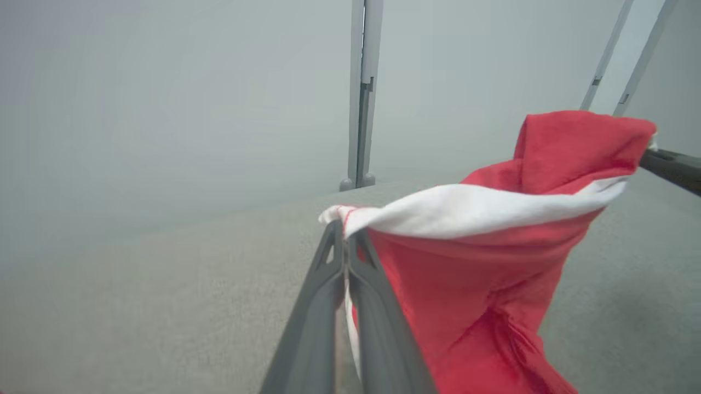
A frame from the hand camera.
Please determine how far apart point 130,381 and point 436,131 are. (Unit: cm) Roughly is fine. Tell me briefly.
The distance from point 130,381 to point 436,131 is 85 cm.
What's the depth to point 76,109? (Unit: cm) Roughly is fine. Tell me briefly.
The distance between the lens and point 76,109 is 44 cm.
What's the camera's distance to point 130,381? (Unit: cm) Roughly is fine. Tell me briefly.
Point 130,381 is at a depth of 19 cm.
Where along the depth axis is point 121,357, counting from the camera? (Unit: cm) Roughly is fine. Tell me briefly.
The depth of point 121,357 is 21 cm.
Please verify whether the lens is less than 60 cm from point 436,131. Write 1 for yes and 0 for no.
0
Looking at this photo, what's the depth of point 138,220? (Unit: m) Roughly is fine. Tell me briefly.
In this image, the depth of point 138,220 is roughly 0.57 m.
